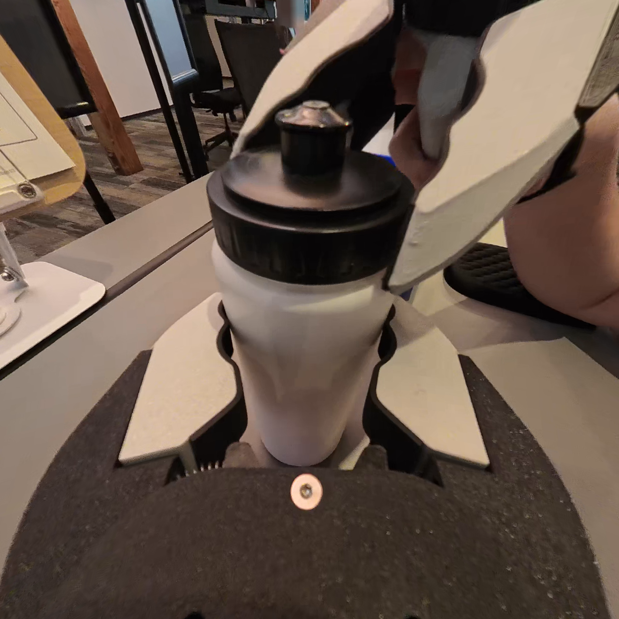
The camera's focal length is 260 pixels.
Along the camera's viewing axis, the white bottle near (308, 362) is 9.3 cm out.
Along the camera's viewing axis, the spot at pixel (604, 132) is 17.2 cm out.
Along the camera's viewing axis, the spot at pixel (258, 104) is 9.7 cm out.
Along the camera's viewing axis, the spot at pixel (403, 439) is 6.5 cm out.
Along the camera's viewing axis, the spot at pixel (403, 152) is 14.2 cm out.
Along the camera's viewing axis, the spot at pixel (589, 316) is 28.2 cm out.
